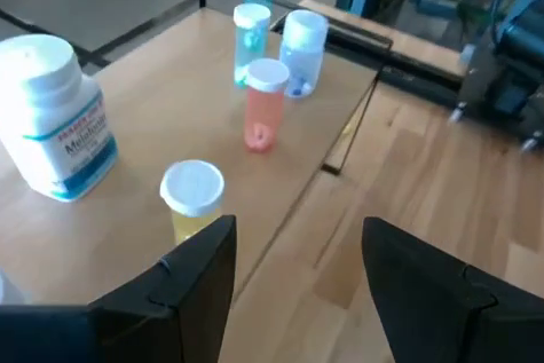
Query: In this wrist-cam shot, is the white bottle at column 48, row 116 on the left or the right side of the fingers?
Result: Left, I think.
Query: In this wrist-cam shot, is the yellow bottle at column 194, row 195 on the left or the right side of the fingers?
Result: Left, I think.
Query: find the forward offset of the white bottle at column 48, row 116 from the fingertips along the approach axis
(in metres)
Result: Estimated 0.077m.
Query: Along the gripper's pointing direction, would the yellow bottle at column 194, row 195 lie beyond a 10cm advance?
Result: no
